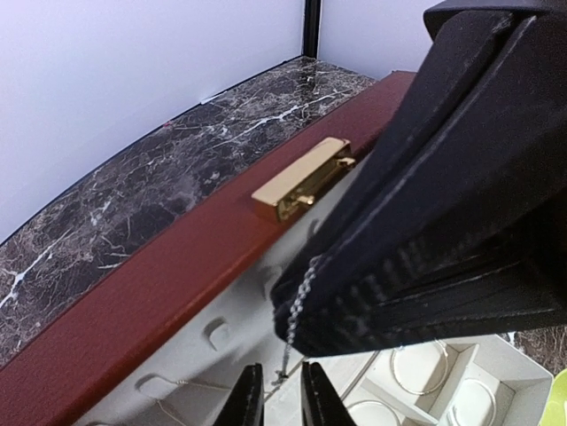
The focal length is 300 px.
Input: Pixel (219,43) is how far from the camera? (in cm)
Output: About 52.6 cm
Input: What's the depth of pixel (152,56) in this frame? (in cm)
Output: About 43.2 cm
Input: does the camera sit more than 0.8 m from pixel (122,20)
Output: No
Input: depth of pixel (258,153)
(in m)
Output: About 0.434 m
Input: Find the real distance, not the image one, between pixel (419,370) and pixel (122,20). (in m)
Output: About 0.582 m
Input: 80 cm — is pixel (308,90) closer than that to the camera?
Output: Yes
